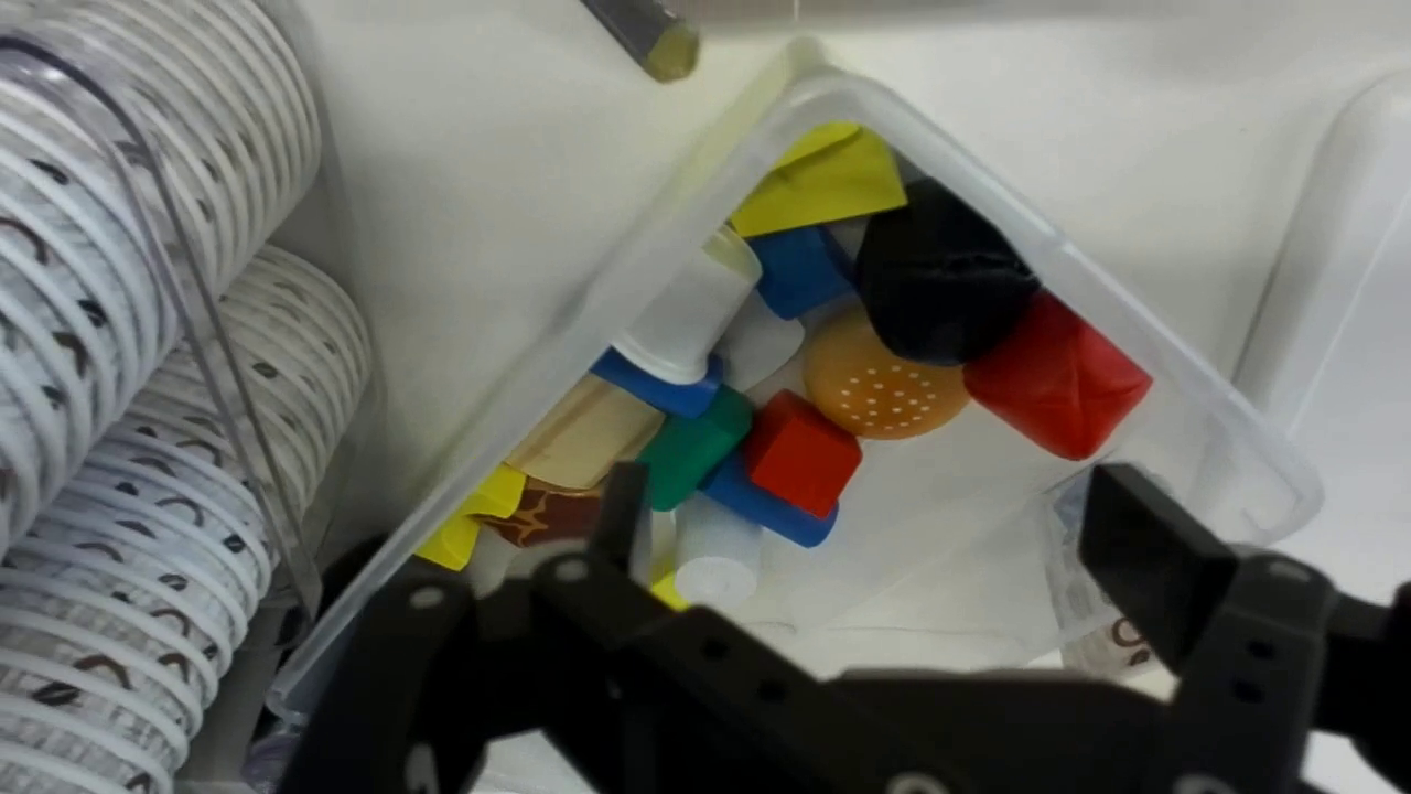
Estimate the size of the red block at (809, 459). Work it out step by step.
Physical span ≈ 4.6 cm
Opposite edges: (753, 425), (847, 482)
Span in pixels = √((847 - 753)² + (482 - 425)²) = 110 px
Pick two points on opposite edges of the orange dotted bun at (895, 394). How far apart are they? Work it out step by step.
Physical span ≈ 6.5 cm
Opposite edges: (808, 340), (943, 424)
Span in pixels = √((943 - 808)² + (424 - 340)²) = 159 px
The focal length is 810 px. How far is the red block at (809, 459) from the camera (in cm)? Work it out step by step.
Distance = focal length · physical span / span in pixels = 810 · 4.6 / 110 = 33.9 cm
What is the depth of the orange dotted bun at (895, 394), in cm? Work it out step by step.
Distance = focal length · physical span / span in pixels = 810 · 6.5 / 159 = 33.1 cm
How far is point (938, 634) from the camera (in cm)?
48.3
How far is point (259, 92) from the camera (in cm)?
23.7
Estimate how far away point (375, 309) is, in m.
0.332
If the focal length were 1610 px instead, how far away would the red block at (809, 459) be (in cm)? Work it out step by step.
Distance = focal length · physical span / span in pixels = 1610 · 4.6 / 110 = 67.3 cm
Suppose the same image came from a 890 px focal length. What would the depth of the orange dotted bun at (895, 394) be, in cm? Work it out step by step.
Distance = focal length · physical span / span in pixels = 890 · 6.5 / 159 = 36.4 cm
